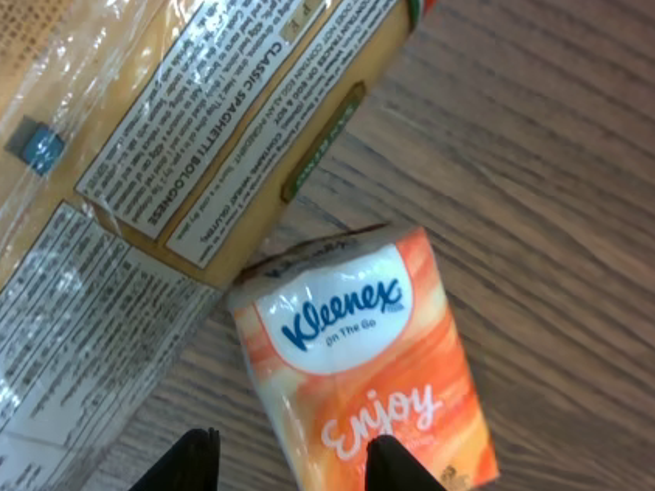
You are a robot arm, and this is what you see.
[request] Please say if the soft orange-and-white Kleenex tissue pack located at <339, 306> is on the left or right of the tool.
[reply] Right
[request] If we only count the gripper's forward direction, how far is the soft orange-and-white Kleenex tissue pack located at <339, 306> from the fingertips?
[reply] 3cm
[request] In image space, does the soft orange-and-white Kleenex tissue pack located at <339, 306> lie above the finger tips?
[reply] Yes
